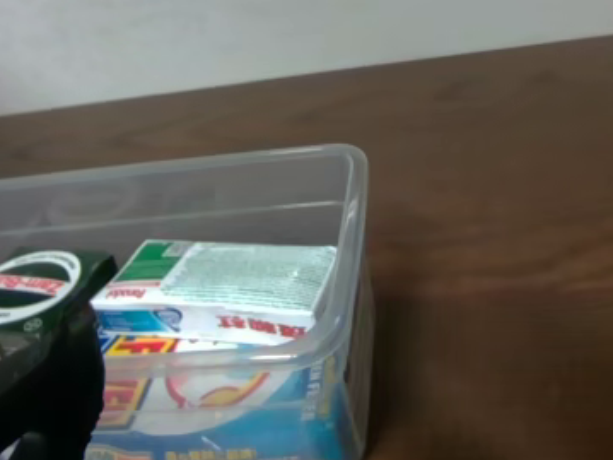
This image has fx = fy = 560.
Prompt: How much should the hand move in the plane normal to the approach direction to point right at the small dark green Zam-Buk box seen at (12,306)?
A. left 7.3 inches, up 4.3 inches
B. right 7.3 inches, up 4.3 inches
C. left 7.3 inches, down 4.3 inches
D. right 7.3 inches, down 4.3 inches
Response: C

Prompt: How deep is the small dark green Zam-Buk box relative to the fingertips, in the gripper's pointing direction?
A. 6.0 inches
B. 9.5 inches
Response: A

